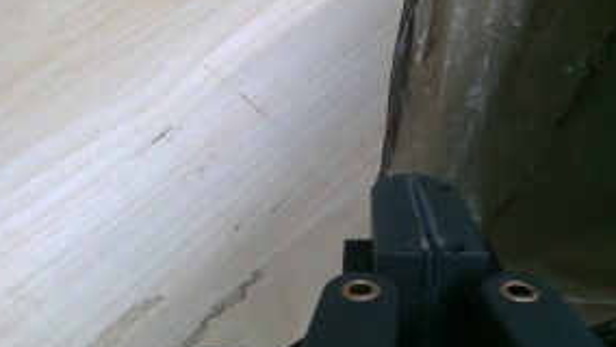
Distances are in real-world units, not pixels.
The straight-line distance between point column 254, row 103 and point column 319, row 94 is 0.035 m.
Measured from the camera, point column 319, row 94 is 0.255 m away.
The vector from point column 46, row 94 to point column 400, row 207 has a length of 0.204 m.
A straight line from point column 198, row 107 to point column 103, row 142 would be 0.046 m long.
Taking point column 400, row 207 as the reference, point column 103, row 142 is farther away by 0.131 m.
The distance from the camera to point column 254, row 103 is 0.249 m.
